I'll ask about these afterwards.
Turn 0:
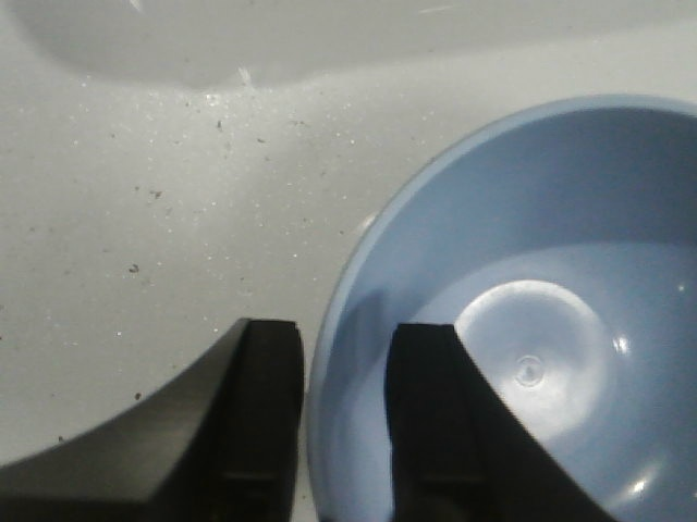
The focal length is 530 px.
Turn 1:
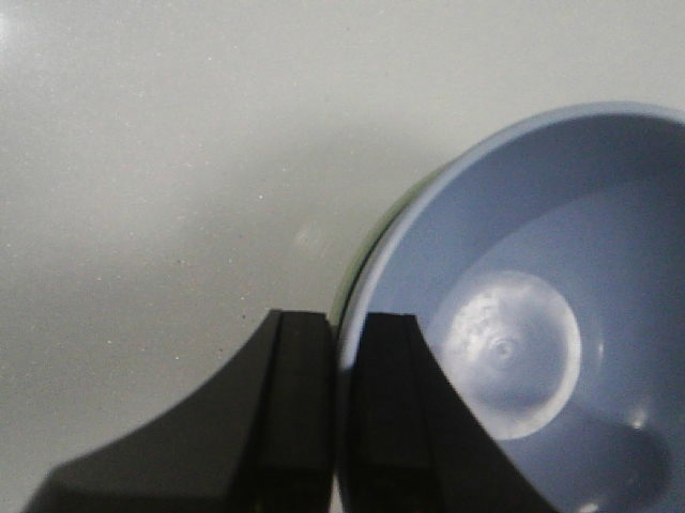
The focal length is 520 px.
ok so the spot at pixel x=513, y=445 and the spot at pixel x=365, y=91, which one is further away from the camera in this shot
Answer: spot at pixel x=365, y=91
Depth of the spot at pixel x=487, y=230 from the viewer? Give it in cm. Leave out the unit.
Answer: 15.5
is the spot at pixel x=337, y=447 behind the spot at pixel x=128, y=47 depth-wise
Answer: no
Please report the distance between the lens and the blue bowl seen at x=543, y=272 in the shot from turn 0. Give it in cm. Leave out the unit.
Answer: 16.4
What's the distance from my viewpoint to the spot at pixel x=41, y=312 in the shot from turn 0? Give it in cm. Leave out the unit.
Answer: 15.6
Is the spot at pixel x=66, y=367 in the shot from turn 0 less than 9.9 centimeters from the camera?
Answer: no
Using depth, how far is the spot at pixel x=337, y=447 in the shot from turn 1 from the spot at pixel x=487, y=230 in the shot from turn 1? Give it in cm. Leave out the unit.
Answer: 8.6
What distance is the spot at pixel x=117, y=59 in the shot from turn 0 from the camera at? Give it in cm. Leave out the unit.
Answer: 16.4
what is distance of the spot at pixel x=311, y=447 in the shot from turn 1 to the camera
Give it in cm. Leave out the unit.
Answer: 7.5
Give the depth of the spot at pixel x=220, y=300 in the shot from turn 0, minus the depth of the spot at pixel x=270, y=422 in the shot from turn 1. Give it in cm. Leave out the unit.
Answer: 8.1
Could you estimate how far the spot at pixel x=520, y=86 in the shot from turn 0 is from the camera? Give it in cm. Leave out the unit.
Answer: 17.4
